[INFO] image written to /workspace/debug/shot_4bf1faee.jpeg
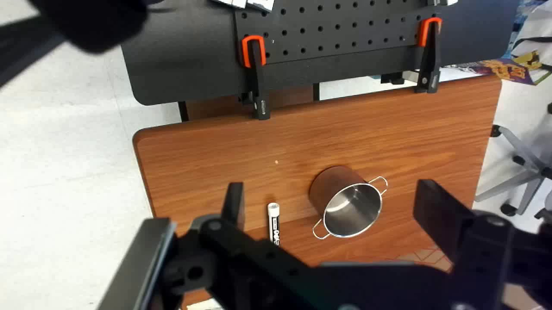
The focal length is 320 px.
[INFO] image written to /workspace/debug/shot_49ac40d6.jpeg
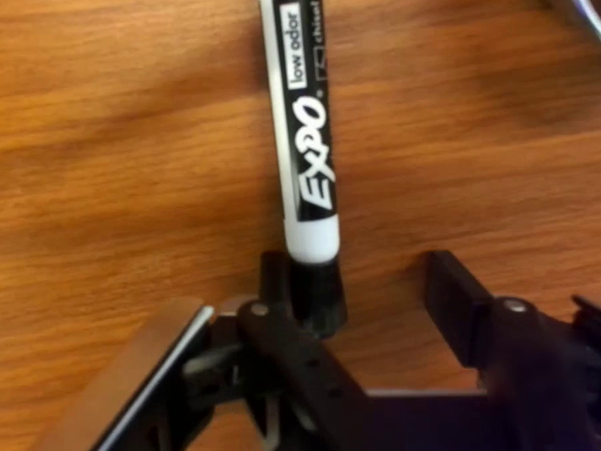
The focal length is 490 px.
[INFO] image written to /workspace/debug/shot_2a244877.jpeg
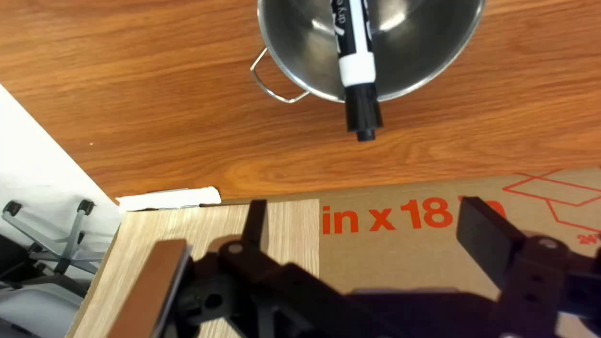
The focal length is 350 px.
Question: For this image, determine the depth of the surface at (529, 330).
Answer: Approximately 7.1 cm.

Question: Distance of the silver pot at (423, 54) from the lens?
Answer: Approximately 19.1 cm.

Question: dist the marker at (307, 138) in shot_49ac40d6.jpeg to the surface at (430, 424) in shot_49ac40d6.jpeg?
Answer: Approximately 8.5 cm.

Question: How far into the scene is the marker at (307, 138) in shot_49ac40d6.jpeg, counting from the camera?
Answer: Approximately 14.2 cm.

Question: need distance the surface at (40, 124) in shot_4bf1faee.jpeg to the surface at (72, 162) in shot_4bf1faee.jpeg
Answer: Approximately 16.0 cm.

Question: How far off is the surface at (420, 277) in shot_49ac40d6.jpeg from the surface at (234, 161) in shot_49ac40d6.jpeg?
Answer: Approximately 7.4 cm.

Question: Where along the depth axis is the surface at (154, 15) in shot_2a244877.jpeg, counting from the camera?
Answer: Approximately 22.7 cm.

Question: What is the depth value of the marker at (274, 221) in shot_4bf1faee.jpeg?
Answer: Approximately 51.2 cm.

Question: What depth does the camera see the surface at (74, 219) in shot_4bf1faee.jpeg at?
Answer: Approximately 123.3 cm.

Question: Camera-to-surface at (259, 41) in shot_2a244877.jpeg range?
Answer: Approximately 23.4 cm.

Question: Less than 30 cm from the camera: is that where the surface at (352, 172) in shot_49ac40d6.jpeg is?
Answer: Yes.

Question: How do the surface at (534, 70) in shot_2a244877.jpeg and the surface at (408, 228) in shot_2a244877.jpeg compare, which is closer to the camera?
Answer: The surface at (534, 70) in shot_2a244877.jpeg.

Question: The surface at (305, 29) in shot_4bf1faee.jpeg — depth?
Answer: Approximately 42.3 cm.

